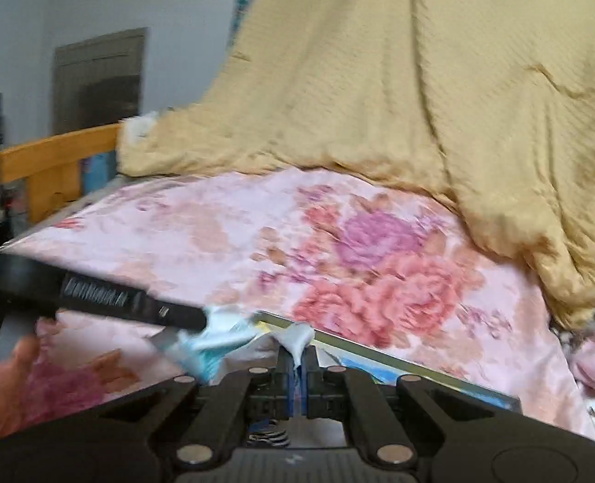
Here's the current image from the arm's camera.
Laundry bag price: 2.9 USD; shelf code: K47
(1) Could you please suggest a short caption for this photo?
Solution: Gripper beside a floral bed
(2) I need to know which of the spot at 123,276 and the spot at 174,93 is farther from the camera. Answer in a sentence.
Solution: Of the pair the spot at 123,276 and the spot at 174,93, the one farther out is the spot at 174,93.
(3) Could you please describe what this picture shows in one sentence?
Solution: A black gripper is near some white and pale blue cloth in front of a pink floral bedspread, with a yellow blanket draped behind it and a hand at the left edge.
(4) Identify whichever of the spot at 268,106 and the wooden rail seen at 56,156 lies farther from the camera. Answer in a sentence.
Solution: When the spot at 268,106 and the wooden rail seen at 56,156 are compared by camera distance, the farther is the spot at 268,106.
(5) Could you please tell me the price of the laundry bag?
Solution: 2.9 USD
(6) dist the spot at 192,71 to the spot at 123,276? Answer in a sentence.
Solution: A straight line from the spot at 192,71 to the spot at 123,276 would be 1120 mm long.
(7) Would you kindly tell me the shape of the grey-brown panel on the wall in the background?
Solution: Rectangular
(8) What is the depth value of the spot at 443,106? Answer in a sentence.
Solution: The estimated depth of the spot at 443,106 from the camera is 648 mm.
